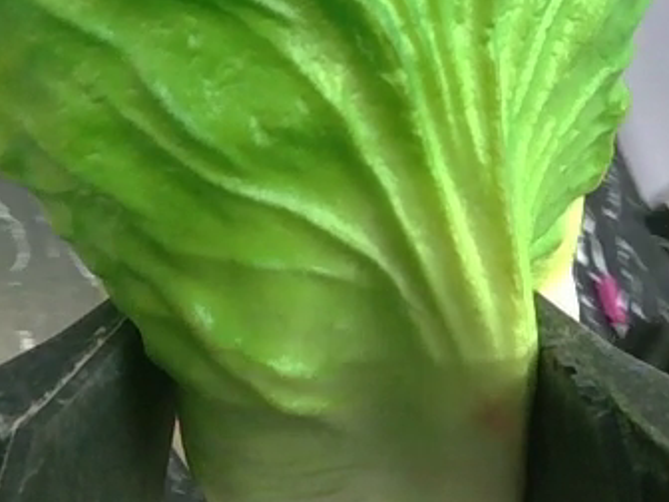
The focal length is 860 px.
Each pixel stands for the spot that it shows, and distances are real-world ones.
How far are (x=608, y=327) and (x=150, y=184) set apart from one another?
692mm

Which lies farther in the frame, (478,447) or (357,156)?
(478,447)

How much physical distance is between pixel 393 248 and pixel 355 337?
1.4 cm

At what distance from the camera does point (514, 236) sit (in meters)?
0.10

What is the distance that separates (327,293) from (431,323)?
0.043ft

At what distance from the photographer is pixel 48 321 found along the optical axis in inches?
17.06

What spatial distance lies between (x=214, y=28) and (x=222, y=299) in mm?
32

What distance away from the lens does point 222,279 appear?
0.329ft

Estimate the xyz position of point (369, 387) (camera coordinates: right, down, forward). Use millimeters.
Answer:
(4, 17, 111)

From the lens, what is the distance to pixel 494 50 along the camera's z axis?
0.304 feet

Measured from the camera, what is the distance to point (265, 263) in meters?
0.10

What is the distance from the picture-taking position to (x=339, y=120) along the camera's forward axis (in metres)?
0.09

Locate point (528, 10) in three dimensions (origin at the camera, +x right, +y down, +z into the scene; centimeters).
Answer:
(2.2, -2.7, 9.6)

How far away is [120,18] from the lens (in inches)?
3.44

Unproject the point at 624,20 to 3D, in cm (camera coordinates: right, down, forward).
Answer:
(3.8, -3.1, 11.1)

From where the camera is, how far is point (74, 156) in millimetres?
95

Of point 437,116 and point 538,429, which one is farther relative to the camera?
point 538,429

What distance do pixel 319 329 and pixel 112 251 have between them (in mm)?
26

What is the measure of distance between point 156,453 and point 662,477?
0.272 feet

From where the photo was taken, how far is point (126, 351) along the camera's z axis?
4.55 inches
